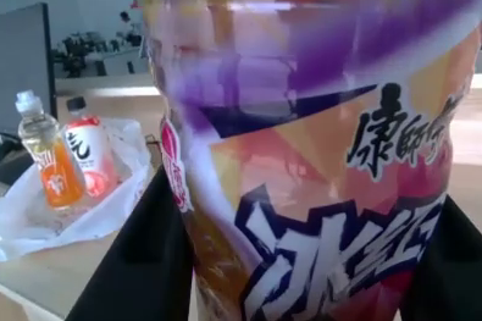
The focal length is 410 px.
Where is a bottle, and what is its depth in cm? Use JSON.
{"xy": [84, 132], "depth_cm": 65.8}
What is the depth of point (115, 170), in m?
0.705
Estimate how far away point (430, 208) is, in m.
0.077
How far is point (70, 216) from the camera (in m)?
0.731
